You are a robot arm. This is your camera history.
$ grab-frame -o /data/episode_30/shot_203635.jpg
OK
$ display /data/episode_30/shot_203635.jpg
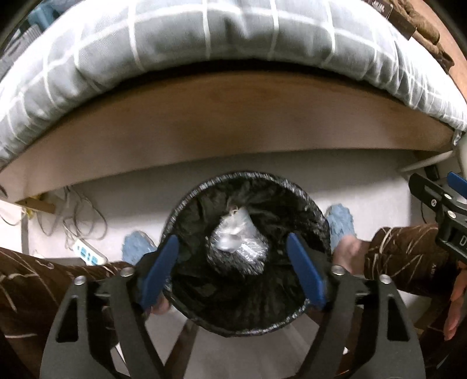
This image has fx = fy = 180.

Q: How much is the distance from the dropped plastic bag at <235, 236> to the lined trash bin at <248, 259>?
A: Around 0.063 m, point to point.
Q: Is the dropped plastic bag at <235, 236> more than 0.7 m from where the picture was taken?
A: No
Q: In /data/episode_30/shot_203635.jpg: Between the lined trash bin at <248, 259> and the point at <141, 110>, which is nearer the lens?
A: The point at <141, 110> is closer to the camera.
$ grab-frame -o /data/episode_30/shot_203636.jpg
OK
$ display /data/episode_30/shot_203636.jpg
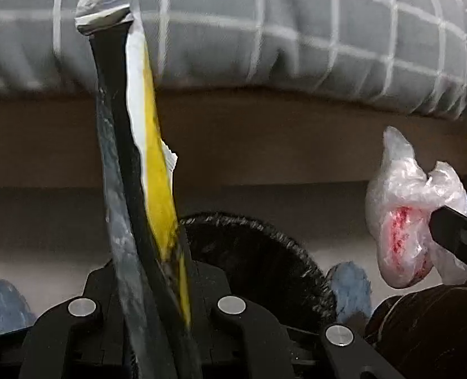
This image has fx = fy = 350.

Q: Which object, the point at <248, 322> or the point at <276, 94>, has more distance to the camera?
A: the point at <276, 94>
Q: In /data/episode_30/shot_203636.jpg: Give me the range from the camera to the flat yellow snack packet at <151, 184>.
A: 0.066 m from the camera.
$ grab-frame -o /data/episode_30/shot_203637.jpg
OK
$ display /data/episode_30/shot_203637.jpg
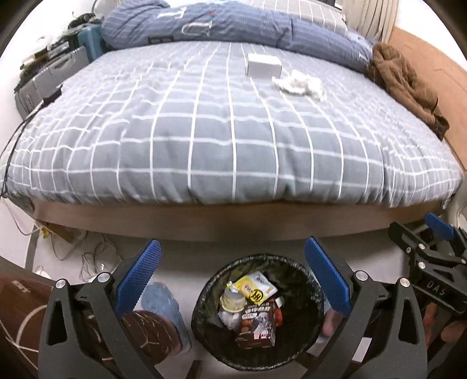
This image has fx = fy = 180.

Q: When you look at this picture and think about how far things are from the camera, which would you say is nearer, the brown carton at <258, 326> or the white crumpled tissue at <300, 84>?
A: I'd say the white crumpled tissue.
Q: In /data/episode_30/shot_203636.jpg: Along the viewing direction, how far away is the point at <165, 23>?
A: Close to 0.143 m.
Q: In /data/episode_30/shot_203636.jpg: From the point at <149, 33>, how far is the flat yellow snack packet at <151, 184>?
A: Approximately 0.106 m.
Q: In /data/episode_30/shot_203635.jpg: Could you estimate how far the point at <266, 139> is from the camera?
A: 0.259 m or so.
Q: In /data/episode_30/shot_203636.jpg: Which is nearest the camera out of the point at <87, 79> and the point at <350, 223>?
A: The point at <87, 79> sits closer.
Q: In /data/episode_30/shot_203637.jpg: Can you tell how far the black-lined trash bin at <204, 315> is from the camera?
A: Depth: 0.303 m.
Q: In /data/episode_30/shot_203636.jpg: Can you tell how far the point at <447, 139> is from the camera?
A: I'd estimate 0.366 m.
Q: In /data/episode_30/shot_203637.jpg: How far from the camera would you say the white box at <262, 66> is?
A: Maybe 0.299 m.
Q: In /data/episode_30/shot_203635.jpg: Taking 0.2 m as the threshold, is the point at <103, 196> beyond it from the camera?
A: Yes
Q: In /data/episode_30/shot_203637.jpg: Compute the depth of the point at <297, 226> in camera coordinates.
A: Somewhere near 0.335 m.
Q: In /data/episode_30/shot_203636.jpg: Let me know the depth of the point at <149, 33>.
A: The point at <149, 33> sits about 0.143 m away.
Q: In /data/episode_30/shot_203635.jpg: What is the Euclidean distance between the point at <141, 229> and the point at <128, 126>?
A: Somewhere around 0.418 m.
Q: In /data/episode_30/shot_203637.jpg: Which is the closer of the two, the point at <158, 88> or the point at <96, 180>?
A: The point at <96, 180> is closer to the camera.
